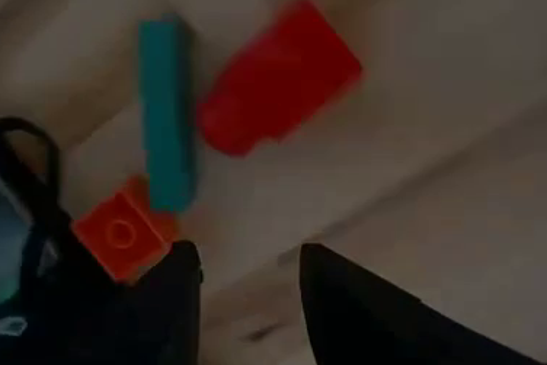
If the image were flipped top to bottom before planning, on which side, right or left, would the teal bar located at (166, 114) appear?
left

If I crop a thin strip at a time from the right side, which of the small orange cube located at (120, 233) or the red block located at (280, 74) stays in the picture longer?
the small orange cube

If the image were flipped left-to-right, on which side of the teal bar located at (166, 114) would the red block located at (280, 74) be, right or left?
left

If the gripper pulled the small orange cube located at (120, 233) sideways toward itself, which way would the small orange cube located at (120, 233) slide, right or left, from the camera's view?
right

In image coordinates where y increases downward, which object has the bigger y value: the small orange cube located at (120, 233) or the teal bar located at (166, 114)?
the small orange cube

